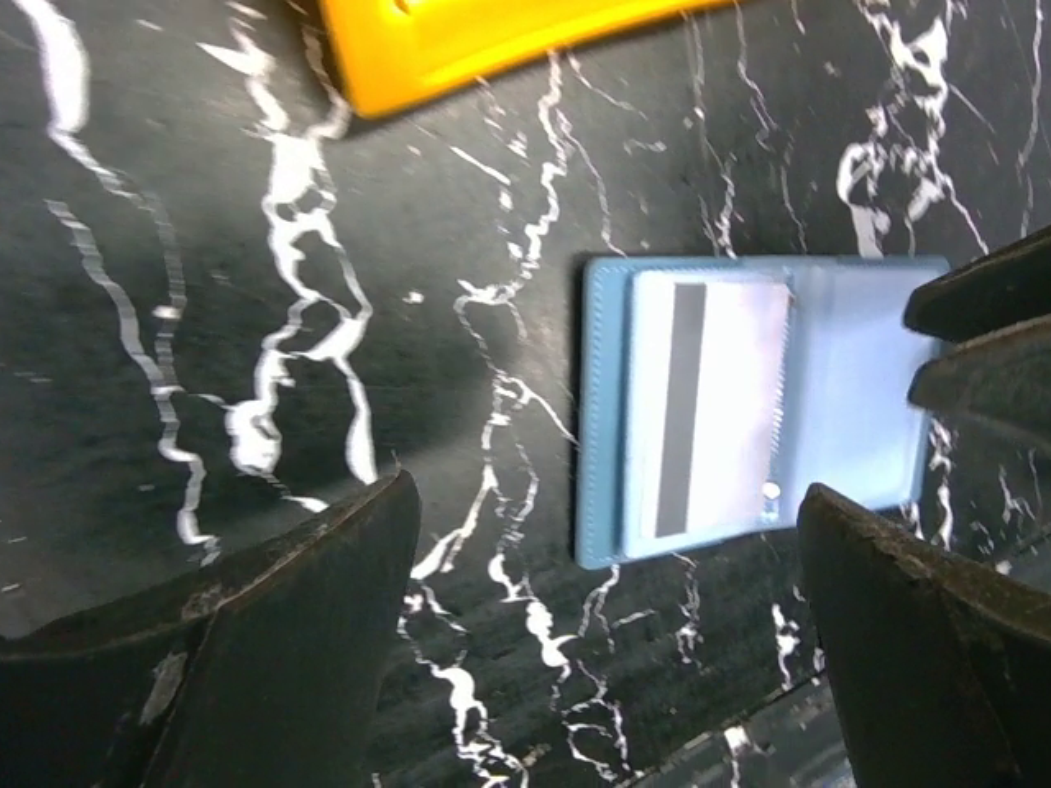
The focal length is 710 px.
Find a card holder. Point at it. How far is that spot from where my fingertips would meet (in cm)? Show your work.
Where the fingertips would meet: pixel (601, 485), depth ≈ 14.9 cm
Card holder: pixel (754, 357), depth ≈ 24.2 cm
Forward = object depth − fingertip depth = 24.2 − 14.9 = 9.3 cm
Right of the fingertips ≈ 5.0 cm
Down from the fingertips ≈ -3.3 cm
Straight-line distance = √(forward² + right² + down²) = √(9.3² + 5.0² + (-3.3)²) = 11.1 cm
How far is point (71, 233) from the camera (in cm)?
16.2
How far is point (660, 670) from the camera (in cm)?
27.5
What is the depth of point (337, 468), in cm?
20.2
